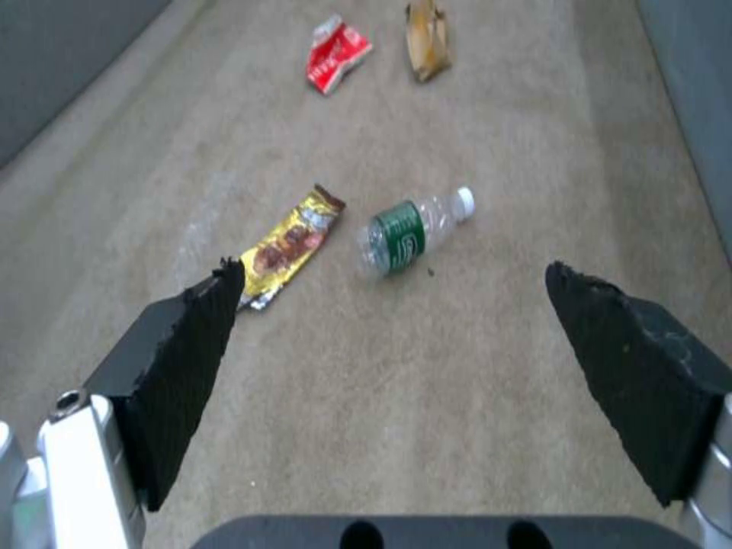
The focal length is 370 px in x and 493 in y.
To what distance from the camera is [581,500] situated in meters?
0.346

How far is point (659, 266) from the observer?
1.509 feet

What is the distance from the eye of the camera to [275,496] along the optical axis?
1.259 ft

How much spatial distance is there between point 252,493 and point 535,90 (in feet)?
2.183

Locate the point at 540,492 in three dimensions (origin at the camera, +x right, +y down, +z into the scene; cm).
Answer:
(16.7, 15.6, 35.4)

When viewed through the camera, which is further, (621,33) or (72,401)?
(621,33)

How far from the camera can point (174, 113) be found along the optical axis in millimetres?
792

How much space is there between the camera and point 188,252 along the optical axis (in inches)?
22.71

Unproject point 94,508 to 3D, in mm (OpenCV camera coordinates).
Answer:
(-40, 26, 55)

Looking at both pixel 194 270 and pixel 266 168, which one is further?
pixel 266 168

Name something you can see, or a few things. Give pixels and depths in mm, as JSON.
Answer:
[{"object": "bottle", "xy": [412, 232], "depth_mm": 467}]

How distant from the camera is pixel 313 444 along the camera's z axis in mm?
405

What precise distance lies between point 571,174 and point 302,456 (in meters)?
0.485

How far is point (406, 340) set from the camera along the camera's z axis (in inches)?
17.87

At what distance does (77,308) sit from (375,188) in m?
0.468

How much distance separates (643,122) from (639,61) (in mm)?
147

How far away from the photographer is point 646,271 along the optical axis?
18.06 inches

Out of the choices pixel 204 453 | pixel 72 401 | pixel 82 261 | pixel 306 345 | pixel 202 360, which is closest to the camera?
pixel 72 401
